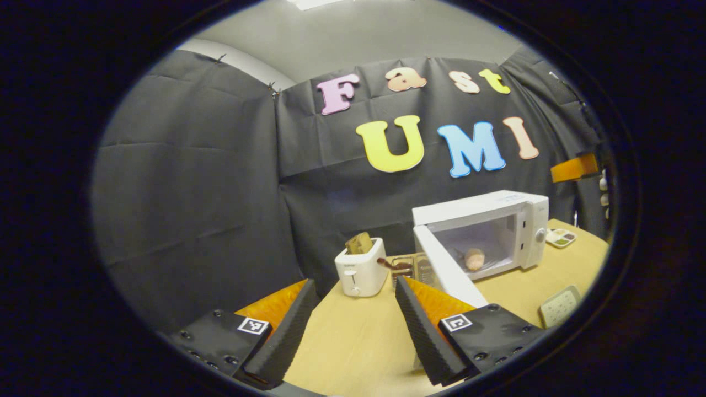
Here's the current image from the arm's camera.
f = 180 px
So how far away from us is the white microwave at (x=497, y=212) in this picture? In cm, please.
roughly 36.0 cm
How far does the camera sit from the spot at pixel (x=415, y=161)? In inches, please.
roughly 32.1 in
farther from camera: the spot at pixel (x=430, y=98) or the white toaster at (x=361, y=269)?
the spot at pixel (x=430, y=98)
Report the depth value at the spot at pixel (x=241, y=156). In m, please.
roughly 0.711 m
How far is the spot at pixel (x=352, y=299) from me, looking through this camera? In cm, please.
roughly 51.7 cm
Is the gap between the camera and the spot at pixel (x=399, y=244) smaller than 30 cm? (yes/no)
no
